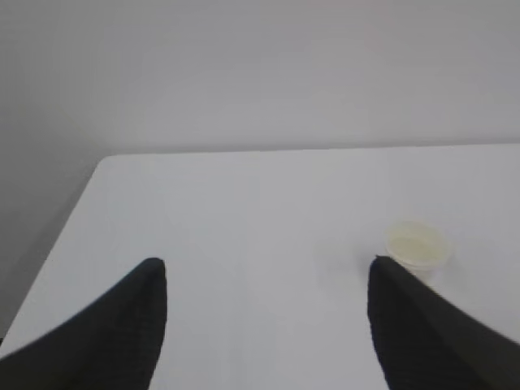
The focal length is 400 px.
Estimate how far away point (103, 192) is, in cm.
67.1
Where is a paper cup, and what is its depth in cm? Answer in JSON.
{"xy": [416, 248], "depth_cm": 47.5}
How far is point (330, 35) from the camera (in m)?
0.634
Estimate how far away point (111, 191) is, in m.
0.674
